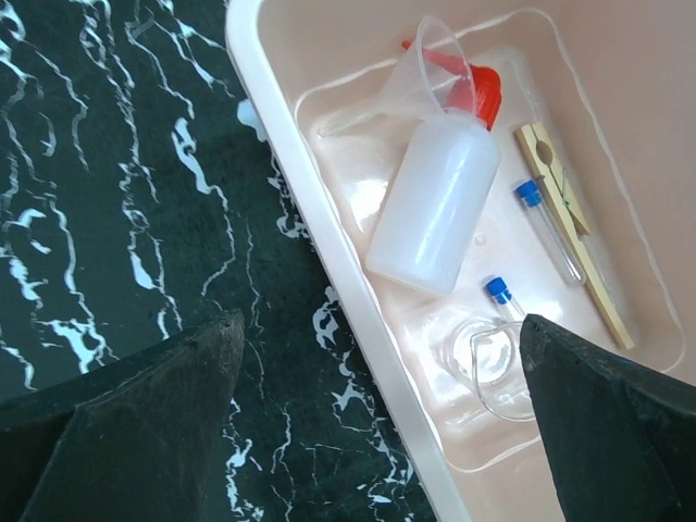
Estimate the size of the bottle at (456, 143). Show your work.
Physical size ≈ 14.8 cm
Opposite edges: (405, 285), (484, 67)
Size in pixels = √((484 − 405)² + (285 − 67)²) = 232 px
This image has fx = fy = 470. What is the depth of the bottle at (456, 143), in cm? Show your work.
Depth = focal length × physical size / size in pixels = 470 × 14.8 / 232 = 30.0 cm
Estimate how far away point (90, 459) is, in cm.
7.3
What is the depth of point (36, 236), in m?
0.299
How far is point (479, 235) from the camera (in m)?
0.335
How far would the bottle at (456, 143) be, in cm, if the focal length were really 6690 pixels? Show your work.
Depth = focal length × physical size / size in pixels = 6690 × 14.8 / 232 = 426.8 cm
